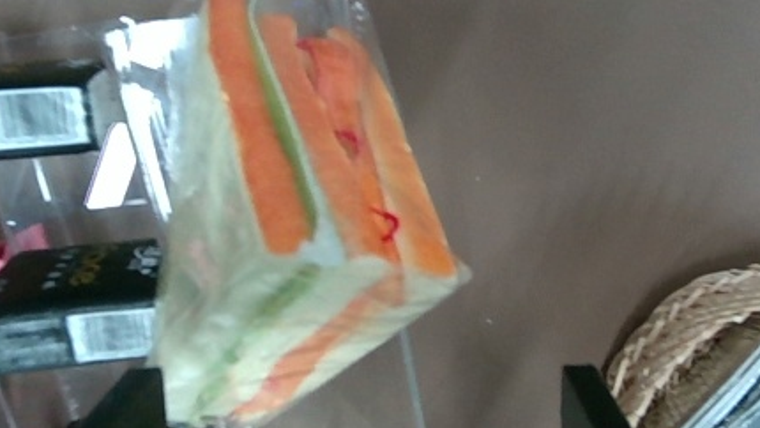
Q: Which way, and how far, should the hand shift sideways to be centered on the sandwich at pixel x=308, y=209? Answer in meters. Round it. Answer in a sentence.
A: I need to move sideways to line up with the sandwich at pixel x=308, y=209, and the move is 0.01 m left.
